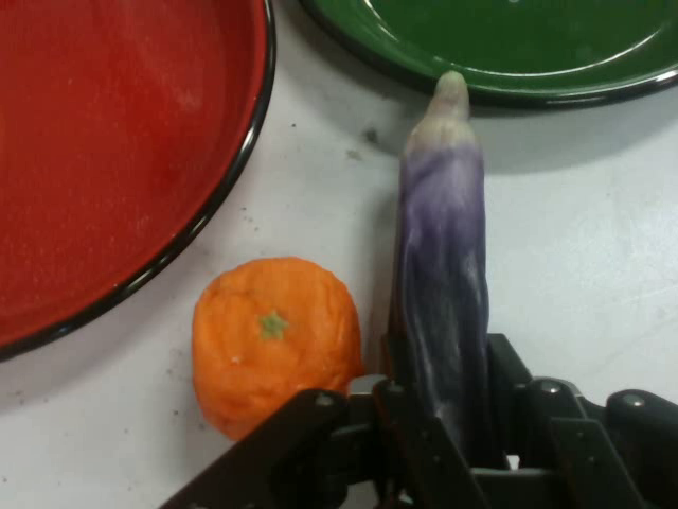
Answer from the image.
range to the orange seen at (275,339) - 0.189 meters
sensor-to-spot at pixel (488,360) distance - 0.169 meters
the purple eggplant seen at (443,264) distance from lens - 0.178 meters
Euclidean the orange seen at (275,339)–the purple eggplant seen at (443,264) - 0.054 meters
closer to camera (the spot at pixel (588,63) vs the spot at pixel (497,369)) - the spot at pixel (497,369)
